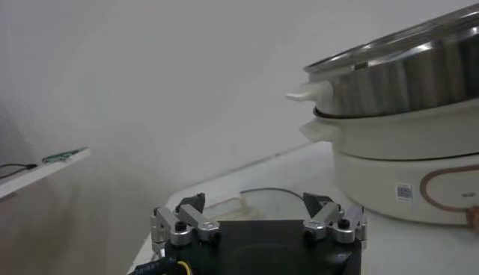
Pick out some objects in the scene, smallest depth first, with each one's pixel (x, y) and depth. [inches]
1. stainless steel steamer pot: [434, 63], 8.7 in
2. white electric cooking pot: [451, 130], 9.2 in
3. white shelf: [14, 183], 16.2 in

